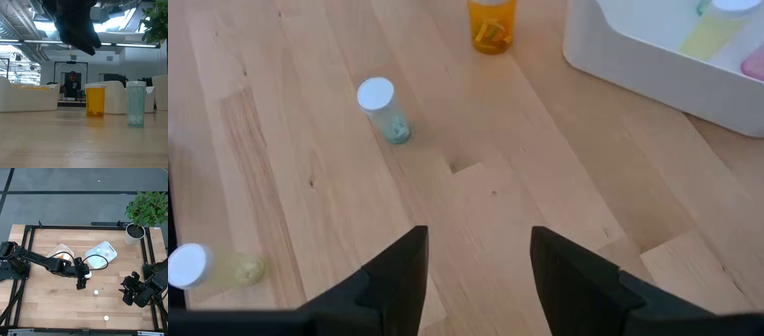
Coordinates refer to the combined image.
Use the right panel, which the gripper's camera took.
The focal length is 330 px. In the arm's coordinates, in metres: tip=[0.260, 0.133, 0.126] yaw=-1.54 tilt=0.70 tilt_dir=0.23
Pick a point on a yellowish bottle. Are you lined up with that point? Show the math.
Yellowish bottle: at (213, 266)
Going straight down, the gripper lands at: (499, 268)
Error right in the picture ≈ -0.179 m
Error up in the picture ≈ -0.001 m
Picture right, in the arm's axes = (cos(yaw), sin(yaw)) = (cos(-1.54), sin(-1.54)) = (0.031, -1.000)
Picture up, in the arm's axes = (-sin(yaw), cos(yaw)) = (1.000, 0.031)
Move = error right × picture right + error up × picture up = -0.179 × (0.031, -1.000) + (-0.001) × (1.000, 0.031) = (-0.007, 0.179) m
Goal = tip + move = (0.260, 0.133) + (-0.007, 0.179) = (0.253, 0.312) m
Distance to move = √((-0.007)² + 0.179²) = 0.179 m
Lined up (within 0.02 m)? 0.179 ≥ 0.02, so no
